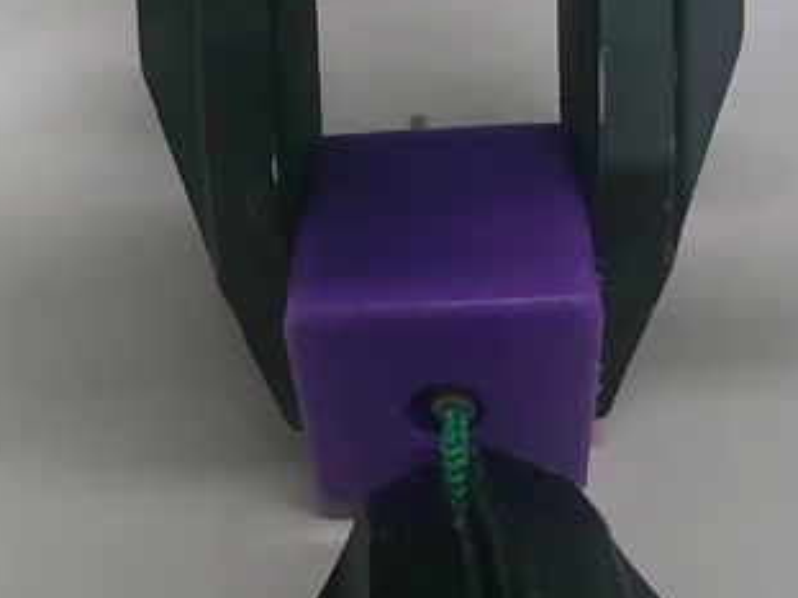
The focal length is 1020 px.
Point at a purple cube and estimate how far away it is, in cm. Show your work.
Position in the image: (450, 314)
Endpoints: (283, 331), (602, 295)
Size in the image = √((602 - 283)² + (331 - 295)²) = 321 px
Actual size ≈ 2.9 cm
Depth = focal length · actual size / size in the image = 1020 · 2.9 / 321 = 9.2 cm
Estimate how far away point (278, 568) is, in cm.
10.7
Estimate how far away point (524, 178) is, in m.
0.103
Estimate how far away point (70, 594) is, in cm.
10.7
